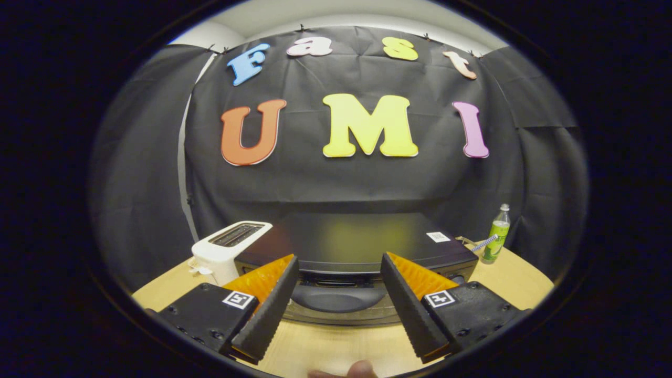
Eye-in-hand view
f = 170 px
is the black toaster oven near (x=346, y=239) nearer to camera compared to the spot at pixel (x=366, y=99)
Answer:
yes
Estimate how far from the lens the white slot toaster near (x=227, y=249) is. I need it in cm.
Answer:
~22.9 cm
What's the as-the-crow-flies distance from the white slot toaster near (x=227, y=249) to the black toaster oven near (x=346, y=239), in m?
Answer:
~0.213 m
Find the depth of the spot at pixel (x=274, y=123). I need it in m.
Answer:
~0.550 m
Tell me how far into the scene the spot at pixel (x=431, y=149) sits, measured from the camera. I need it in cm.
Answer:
~54.2 cm
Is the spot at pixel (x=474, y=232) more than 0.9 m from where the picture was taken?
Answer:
no
